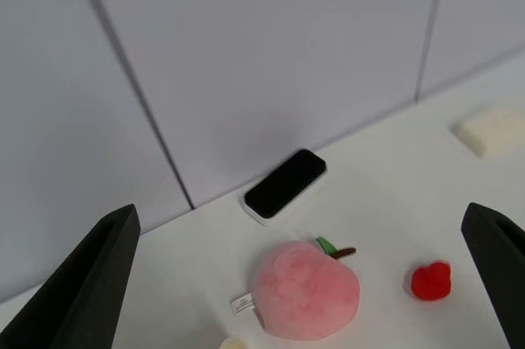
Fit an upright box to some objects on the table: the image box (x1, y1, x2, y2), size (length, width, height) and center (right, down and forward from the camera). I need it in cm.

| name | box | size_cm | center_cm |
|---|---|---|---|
| pink plush peach | [253, 242, 360, 340] | [11.5, 9.9, 8.2] | [4.8, 14.6, 48.2] |
| red heart-shaped object | [410, 261, 451, 301] | [4.1, 3.8, 3.0] | [20.1, 12.9, 49.6] |

